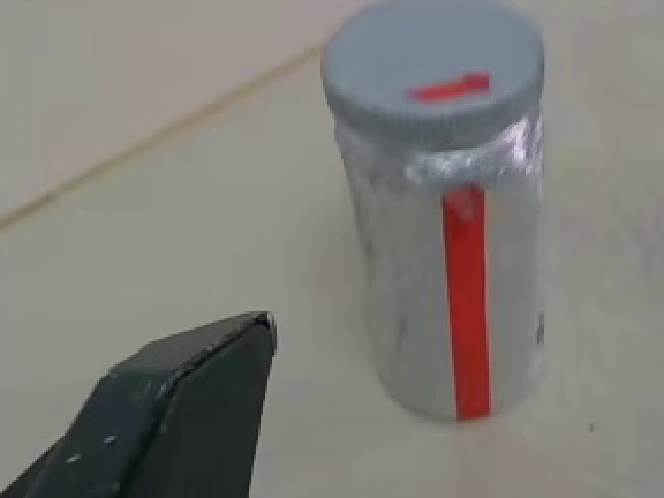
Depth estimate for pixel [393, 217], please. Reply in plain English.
Maybe 20.9 centimeters.

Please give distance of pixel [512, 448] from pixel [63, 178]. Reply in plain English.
That's roughly 19.8 centimeters.

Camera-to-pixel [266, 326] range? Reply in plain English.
10.6 centimeters from the camera.

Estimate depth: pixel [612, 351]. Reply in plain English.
Approximately 25.2 centimeters.

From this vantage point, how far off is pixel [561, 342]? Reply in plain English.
The depth is 25.8 centimeters.

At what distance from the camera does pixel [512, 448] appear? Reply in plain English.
I'd estimate 23.6 centimeters.

